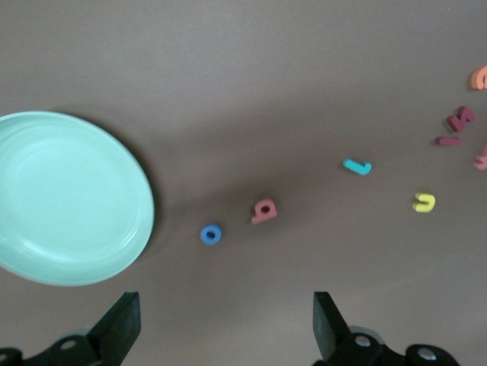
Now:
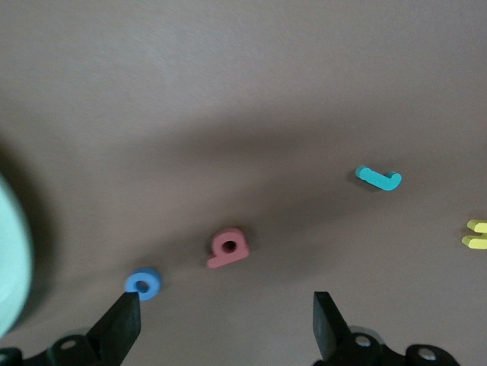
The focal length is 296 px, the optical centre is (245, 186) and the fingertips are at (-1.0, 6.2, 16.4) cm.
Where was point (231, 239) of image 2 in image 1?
[266, 205]
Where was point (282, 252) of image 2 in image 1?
[297, 214]
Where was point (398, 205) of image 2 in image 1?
[370, 184]
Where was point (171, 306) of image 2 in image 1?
[227, 249]
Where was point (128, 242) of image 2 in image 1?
[203, 205]
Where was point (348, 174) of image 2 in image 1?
[338, 164]
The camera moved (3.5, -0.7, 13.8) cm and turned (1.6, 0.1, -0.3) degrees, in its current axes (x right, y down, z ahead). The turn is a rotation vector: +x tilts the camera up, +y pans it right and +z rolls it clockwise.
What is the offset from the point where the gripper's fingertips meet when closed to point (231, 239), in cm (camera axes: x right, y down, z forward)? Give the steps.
Same point in image 1: (266, 205)
Lens distortion: small
Corrected for the turn = (266, 205) rotated by (-1.6, -0.1, 0.3) degrees = (265, 213)
Shift in x = 265 − 231 = 34 px
Pixels from centre = 265 − 245 = 20 px
Depth = (focal length × move right − pixels from centre × move ahead) ÷ shift = (296 × 3.5 − 20 × 13.8) ÷ 34 = (1036 − 276) ÷ 34 = 760 ÷ 34 = 22.4 cm
Right of the camera = (x − centre x) × depth ÷ focal length = (231 − 245) × 22.4 ÷ 296 = -1.1 cm
Down from the camera = (y − centre y) × depth ÷ focal length = (239 − 186) × 22.4 ÷ 296 = 4.0 cm
Offset = (right, down, depth) − fingertips = (-1.1, 4.0, 22.4) − (-1.0, 6.2, 16.4) = (-0.1, -2.2, 6.0) cm
Would the fingertips close on that exact spot? no
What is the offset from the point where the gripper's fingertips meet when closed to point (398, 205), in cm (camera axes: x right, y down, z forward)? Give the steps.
Same point in image 1: (370, 184)
Lens distortion: small
Corrected for the turn = (370, 184) rotated by (-1.6, -0.1, 0.3) degrees = (369, 193)
Shift in x = 369 − 398 = -29 px
Pixels from centre = 369 − 245 = 124 px
Depth = (focal length × move right − pixels from centre × move ahead) ÷ shift = (296 × 3.5 − 124 × 13.8) ÷ (-29) = (1036 − 1711.2) ÷ (-29) = -675.2 ÷ (-29) = 23.3 cm
Right of the camera = (x − centre x) × depth ÷ focal length = (398 − 245) × 23.3 ÷ 296 = 12.0 cm
Down from the camera = (y − centre y) × depth ÷ focal length = (205 − 186) × 23.3 ÷ 296 = 1.5 cm
Offset = (right, down, depth) − fingertips = (12.0, 1.5, 23.3) − (-1.0, 6.2, 16.4) = (13.0, -4.7, 6.9) cm
Would the fingertips close on that exact spot? no
